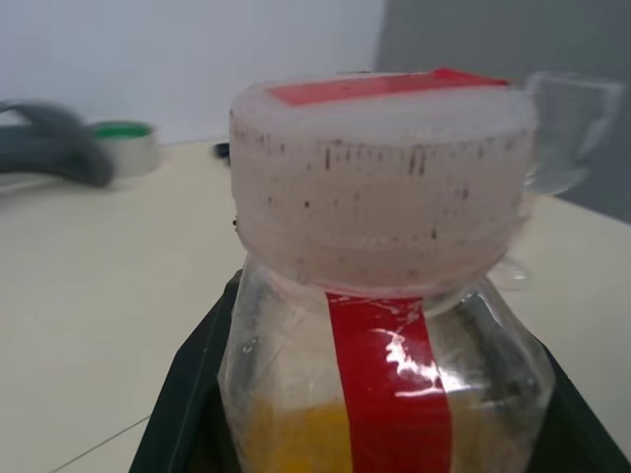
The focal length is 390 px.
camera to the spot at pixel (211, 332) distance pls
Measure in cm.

7.0

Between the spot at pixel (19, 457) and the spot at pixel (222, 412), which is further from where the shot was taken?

spot at pixel (19, 457)

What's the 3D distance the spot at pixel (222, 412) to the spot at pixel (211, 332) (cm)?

1.4

